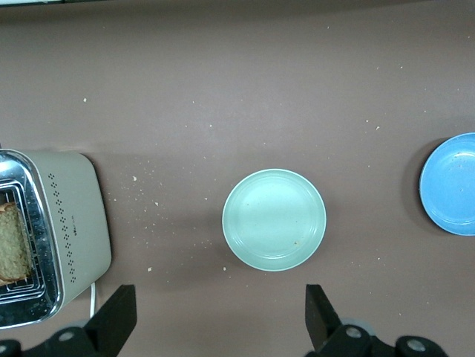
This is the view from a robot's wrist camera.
(1) Before grasping the toaster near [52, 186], does the gripper need to go left?
a: Yes
b: No
Solution: a: Yes
(2) Before grasping the bread, does the gripper need to go left?
a: No
b: Yes
Solution: b: Yes
(3) how far in front of the tool tip is the bread, along the approach
a: 0.054 m
b: 0.137 m
c: 0.219 m
d: 0.086 m
Solution: c: 0.219 m
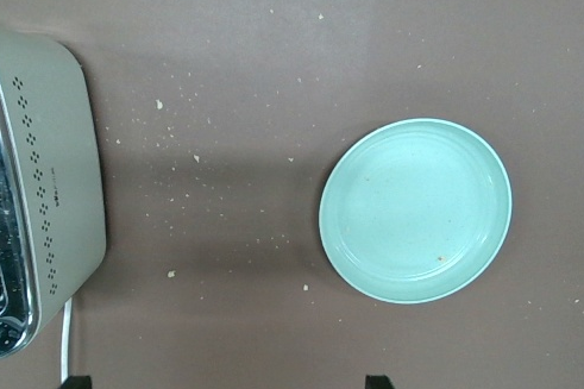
(4) Before grasping the toaster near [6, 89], does the gripper need to go left?
a: Yes
b: No
Solution: a: Yes
(5) Before grasping the blue plate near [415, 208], does the gripper need to go left?
a: Yes
b: No
Solution: b: No
(6) how far in front of the tool tip is the blue plate, along the approach
a: 0.603 m
b: 0.332 m
c: 0.183 m
Solution: b: 0.332 m
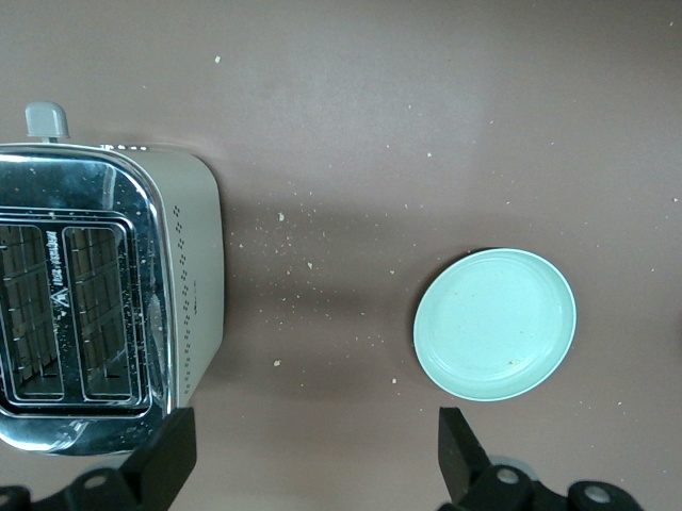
(7) Before grasping the blue plate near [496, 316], does the gripper need to go left?
a: No
b: Yes
Solution: a: No
(8) Before grasping the toaster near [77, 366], does the gripper need to go left?
a: No
b: Yes
Solution: b: Yes
(9) how far in front of the tool tip is the blue plate, along the approach
a: 0.223 m
b: 0.345 m
Solution: b: 0.345 m
